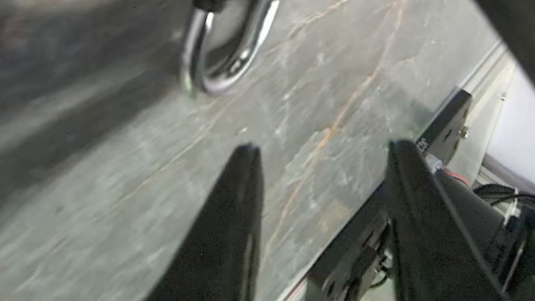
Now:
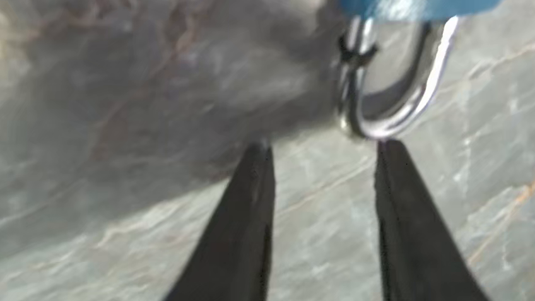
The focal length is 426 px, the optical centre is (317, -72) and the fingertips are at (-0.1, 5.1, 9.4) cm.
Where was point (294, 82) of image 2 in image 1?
[135, 60]
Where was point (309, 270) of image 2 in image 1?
[143, 260]
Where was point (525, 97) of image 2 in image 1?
[329, 50]
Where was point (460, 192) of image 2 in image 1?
[280, 144]
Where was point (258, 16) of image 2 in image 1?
out of view
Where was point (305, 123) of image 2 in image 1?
[144, 102]
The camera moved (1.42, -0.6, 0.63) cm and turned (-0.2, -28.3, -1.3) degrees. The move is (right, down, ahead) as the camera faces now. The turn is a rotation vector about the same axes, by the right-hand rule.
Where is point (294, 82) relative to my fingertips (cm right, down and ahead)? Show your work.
Same point in image 1: (135, 60)
Lens distortion: small
Corrected for the turn = (135, 60) rotated by (0.2, 28.3, 1.3) degrees = (353, 47)
Parallax in x = 353 − 294 = 59 px
Pixels from centre = 353 − 317 = 36 px
Depth = (focal length × move right − pixels from centre × move ahead) / parallax = (426 × 1.42 − 36 × 0.63) / 59 = (604.92 − 22.68) / 59 = 582.24 / 59 = 9.9 cm
Right of the camera ≈ -0.5 cm
Down from the camera ≈ 3.3 cm
Offset = (right, down, depth) − fingertips = (-0.5, 3.3, 9.9) − (-0.1, 5.1, 9.4) = (-0.4, -1.8, 0.5) cm
Between the fingers? maybe
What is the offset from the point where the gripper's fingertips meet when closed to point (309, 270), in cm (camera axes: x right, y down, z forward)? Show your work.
Same point in image 1: (143, 260)
Lens distortion: small
Corrected for the turn = (143, 260) rotated by (0.2, 28.3, 1.3) degrees = (356, 232)
Parallax in x = 356 − 309 = 47 px
Pixels from centre = 356 − 317 = 39 px
Depth = (focal length × move right − pixels from centre × move ahead) / parallax = (426 × 1.42 − 39 × 0.63) / 47 = (604.92 − 24.57) / 47 = 580.35 / 47 = 12.3 cm
Right of the camera ≈ -0.2 cm
Down from the camera ≈ 9.2 cm
Offset = (right, down, depth) − fingertips = (-0.2, 9.2, 12.3) − (-0.1, 5.1, 9.4) = (-0.1, 4.1, 2.9) cm
Between the fingers? no
